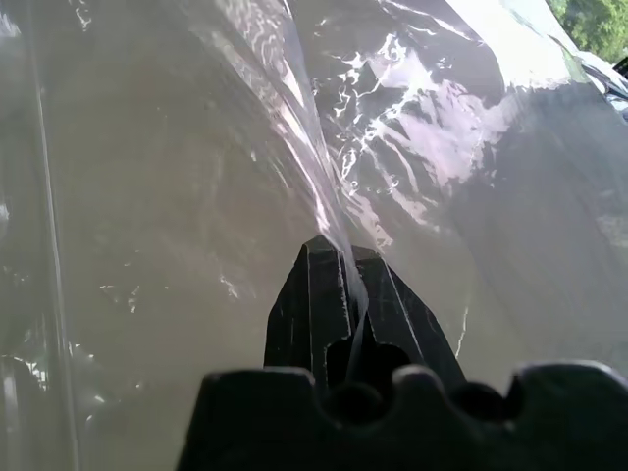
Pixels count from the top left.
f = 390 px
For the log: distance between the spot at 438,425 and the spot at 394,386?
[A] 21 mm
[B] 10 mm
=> B
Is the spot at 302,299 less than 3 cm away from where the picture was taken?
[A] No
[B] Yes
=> A
